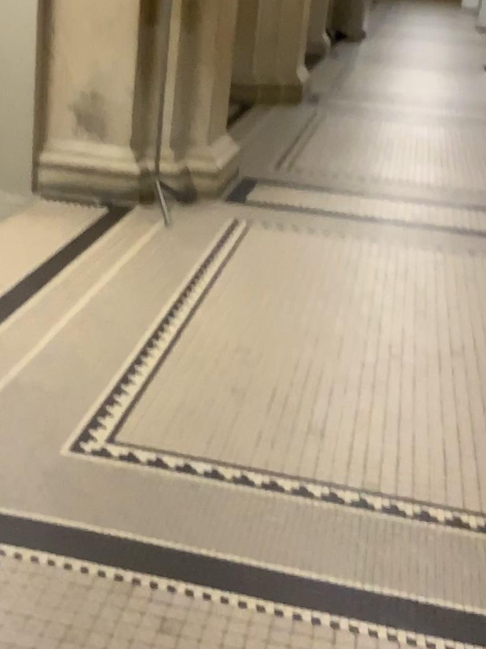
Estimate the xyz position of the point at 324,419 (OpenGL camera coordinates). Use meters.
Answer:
(0.25, -0.29, -3.15)

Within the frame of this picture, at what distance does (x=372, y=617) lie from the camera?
227 cm

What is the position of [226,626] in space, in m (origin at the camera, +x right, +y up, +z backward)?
(-0.04, -0.64, -2.18)

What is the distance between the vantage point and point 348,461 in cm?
291

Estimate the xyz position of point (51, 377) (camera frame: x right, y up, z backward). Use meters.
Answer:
(-0.61, -0.17, -3.22)

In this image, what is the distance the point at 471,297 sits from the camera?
4.35m

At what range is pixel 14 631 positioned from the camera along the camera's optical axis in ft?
6.82

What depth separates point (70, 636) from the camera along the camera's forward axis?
6.85 ft

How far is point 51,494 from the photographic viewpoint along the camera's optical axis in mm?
2579

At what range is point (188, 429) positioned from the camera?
9.82ft

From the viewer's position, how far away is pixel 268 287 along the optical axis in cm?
422

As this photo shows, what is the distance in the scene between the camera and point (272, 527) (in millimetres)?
2554
